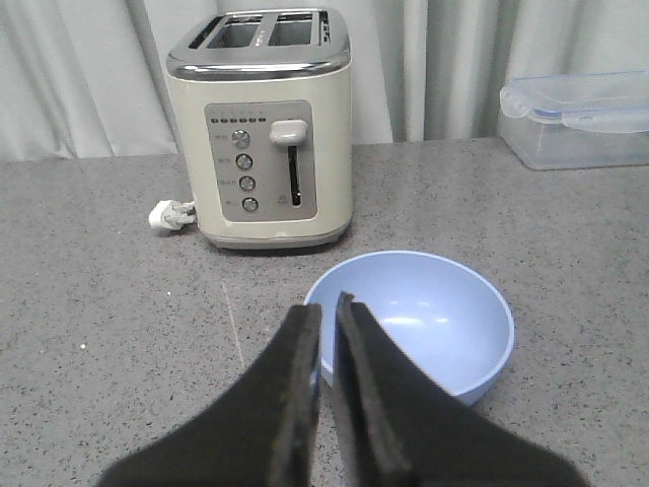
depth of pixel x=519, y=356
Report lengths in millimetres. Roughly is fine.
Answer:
361 mm
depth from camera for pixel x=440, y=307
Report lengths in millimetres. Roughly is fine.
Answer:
376 mm
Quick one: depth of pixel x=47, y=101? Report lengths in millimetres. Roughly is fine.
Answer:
650 mm
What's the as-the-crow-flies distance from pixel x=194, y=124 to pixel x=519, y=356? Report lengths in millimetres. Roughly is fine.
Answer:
303 mm
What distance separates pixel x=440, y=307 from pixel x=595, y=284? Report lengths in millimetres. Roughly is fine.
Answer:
148 mm
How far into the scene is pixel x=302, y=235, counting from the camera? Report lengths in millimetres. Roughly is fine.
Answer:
453 mm
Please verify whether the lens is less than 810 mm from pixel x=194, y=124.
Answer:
yes
